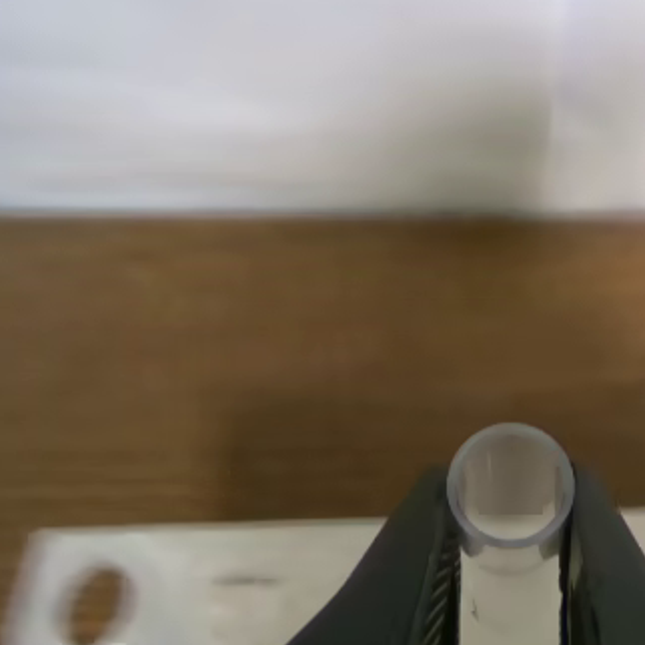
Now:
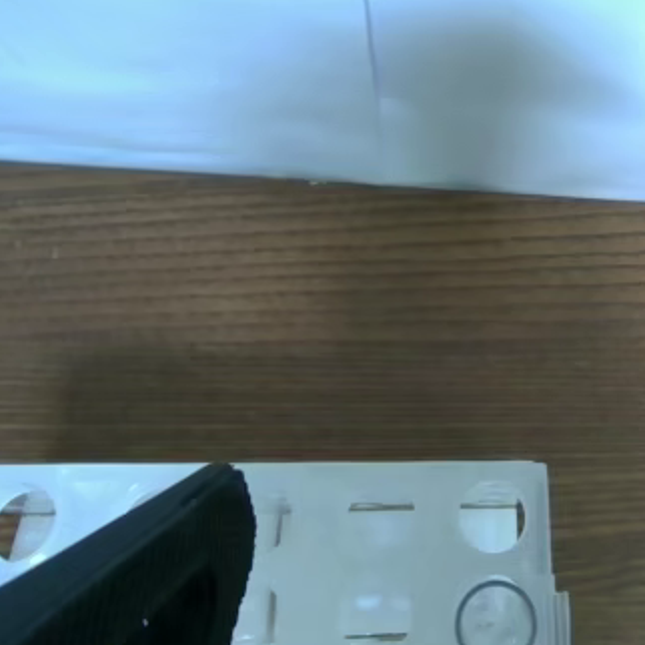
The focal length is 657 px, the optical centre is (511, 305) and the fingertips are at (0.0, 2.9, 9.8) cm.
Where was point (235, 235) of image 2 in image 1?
[386, 279]
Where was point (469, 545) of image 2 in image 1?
out of view
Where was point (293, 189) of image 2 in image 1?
[440, 225]
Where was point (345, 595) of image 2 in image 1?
out of view
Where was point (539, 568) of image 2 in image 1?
out of view
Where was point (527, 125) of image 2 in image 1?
out of view
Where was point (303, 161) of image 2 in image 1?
[453, 194]
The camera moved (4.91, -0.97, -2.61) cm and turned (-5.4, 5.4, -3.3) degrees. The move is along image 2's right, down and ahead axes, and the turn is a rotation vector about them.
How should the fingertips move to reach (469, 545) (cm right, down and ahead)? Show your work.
Match in image 1: out of view, so can't triangulate
Depth ≈ 17.1 cm
Right of the camera = (x − centre x) × depth ÷ focal length = (469 − 511) × 17.1 ÷ 657 = -1.1 cm
Down from the camera = (y − centre y) × depth ÷ focal length = (545 − 305) × 17.1 ÷ 657 = 6.2 cm
Offset = (right, down, depth) − fingertips = (-1.1, 6.2, 17.1) − (0.0, 2.9, 9.8) = (-1.1, 3.3, 7.3) cm
Between the fingers? no
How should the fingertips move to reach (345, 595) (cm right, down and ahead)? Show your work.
Match in image 1: out of view, so can't triangulate
Depth ≈ 16.6 cm
Right of the camera = (x − centre x) × depth ÷ focal length = (345 − 511) × 16.6 ÷ 657 = -4.2 cm
Down from the camera = (y − centre y) × depth ÷ focal length = (595 − 305) × 16.6 ÷ 657 = 7.3 cm
Offset = (right, down, depth) − fingertips = (-4.2, 7.3, 16.6) − (0.0, 2.9, 9.8) = (-4.2, 4.4, 6.8) cm
Between the fingers? no
